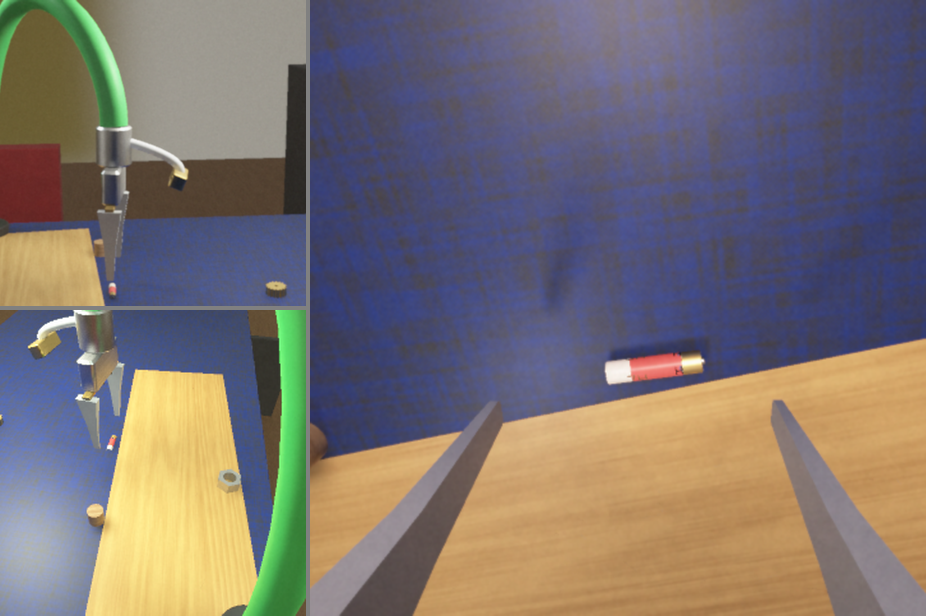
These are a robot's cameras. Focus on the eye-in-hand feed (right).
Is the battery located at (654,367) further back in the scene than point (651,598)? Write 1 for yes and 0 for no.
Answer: 0
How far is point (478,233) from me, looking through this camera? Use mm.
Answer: Around 194 mm
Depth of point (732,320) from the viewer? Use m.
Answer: Around 0.200 m
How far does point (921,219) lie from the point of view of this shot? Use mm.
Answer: Around 176 mm
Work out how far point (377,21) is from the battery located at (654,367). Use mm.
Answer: Around 168 mm
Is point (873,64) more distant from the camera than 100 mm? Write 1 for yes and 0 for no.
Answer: 1
